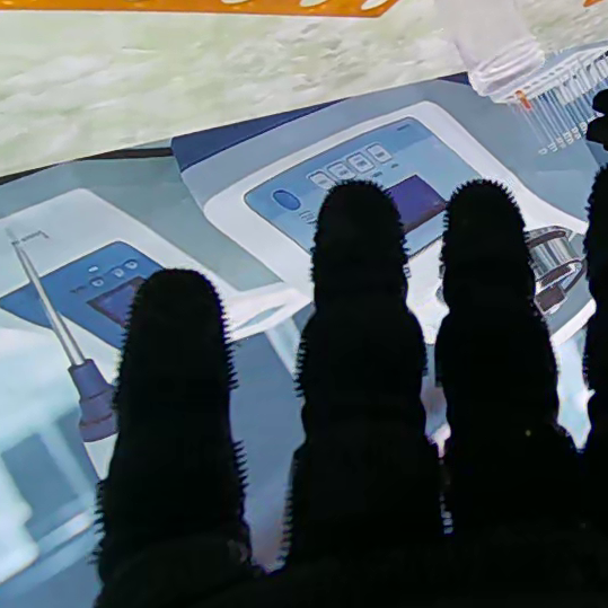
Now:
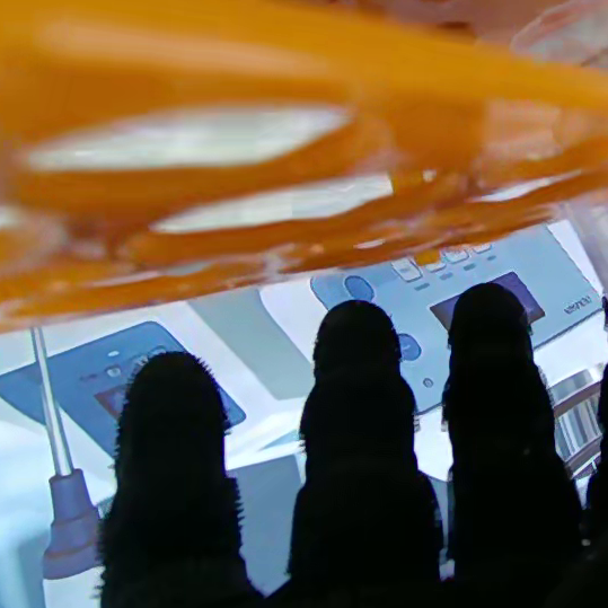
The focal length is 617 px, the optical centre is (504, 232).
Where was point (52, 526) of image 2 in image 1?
[80, 403]
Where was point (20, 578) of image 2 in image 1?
[65, 443]
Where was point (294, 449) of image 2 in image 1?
[264, 326]
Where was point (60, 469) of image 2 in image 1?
[74, 360]
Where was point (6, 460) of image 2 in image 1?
[27, 360]
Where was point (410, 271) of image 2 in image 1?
[326, 182]
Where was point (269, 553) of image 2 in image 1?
[261, 406]
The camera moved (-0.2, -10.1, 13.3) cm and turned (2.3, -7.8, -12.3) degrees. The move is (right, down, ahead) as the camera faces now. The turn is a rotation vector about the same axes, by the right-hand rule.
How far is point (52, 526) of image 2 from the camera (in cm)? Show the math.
In image 1: (80, 403)
Lens distortion: too large to triangulate
Depth: about 39.3 cm
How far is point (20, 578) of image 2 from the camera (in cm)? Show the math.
In image 1: (65, 443)
Lens distortion: too large to triangulate
Depth: about 37.8 cm
